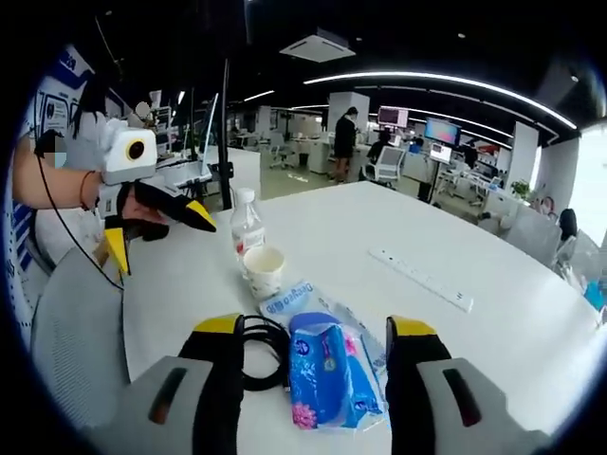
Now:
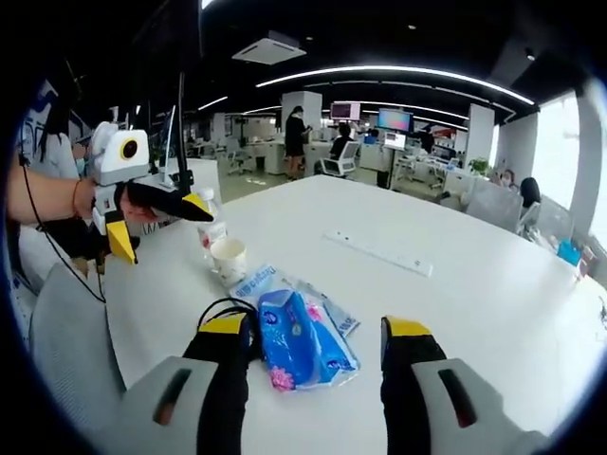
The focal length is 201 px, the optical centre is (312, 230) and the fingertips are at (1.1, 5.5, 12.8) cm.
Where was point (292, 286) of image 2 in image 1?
[329, 309]
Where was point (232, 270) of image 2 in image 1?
[266, 284]
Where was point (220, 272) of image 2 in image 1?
[251, 282]
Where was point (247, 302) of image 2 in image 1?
[277, 323]
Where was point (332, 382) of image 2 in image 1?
[357, 427]
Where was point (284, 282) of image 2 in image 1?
[320, 302]
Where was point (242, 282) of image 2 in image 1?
[274, 297]
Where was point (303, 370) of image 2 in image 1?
[328, 408]
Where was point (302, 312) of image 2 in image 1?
[338, 346]
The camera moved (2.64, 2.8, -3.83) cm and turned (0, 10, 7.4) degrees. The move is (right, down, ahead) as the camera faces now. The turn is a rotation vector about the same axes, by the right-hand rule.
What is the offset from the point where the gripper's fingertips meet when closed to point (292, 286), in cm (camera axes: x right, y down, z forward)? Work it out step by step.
Same point in image 1: (329, 309)
Lens distortion: too large to triangulate
Estimated depth: about 35.7 cm
Right of the camera: about -3.7 cm
Down from the camera: about 10.3 cm
Offset = (right, down, depth) - fingertips = (-3.7, 10.3, 35.7) - (1.1, 5.5, 12.8) = (-4.8, 4.8, 22.9) cm
Between the fingers? no
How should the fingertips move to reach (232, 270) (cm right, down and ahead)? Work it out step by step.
Same point in image 1: (266, 284)
Lens distortion: small
Without the rotation = (266, 284) rotated by (0, -10, -7.4) degrees = (235, 295)
Shift in y = 295 - 270 = 25 px
Pixels from centre = 295 - 230 = 65 px
Depth = (focal length * move down - pixels from centre * move ahead) / shift = (201 * 2.8 - 65 * (-3.83)) / 25 = (562.8 - (-248.95)) / 25 = 811.75 / 25 = 32.5 cm
Right of the camera: about -13.9 cm
Down from the camera: about 7.0 cm
Offset = (right, down, depth) - fingertips = (-13.9, 7.0, 32.5) - (1.1, 5.5, 12.8) = (-15.0, 1.5, 19.7) cm
Between the fingers? no
